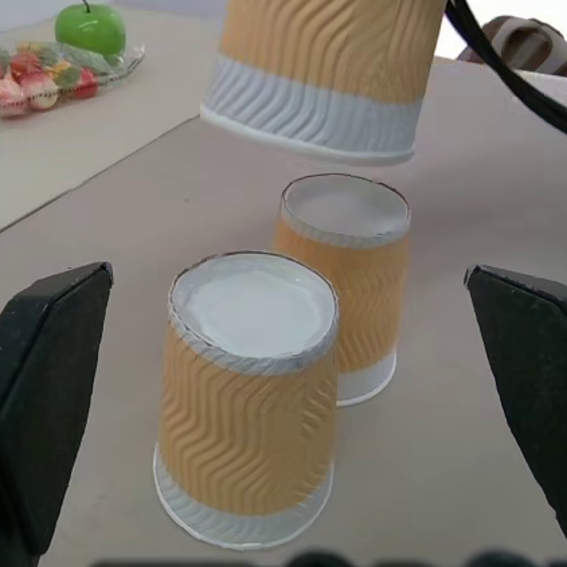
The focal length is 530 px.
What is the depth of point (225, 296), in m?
0.160
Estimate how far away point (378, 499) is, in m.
0.200
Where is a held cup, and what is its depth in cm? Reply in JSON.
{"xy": [331, 32], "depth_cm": 13.9}
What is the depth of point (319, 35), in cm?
14.1
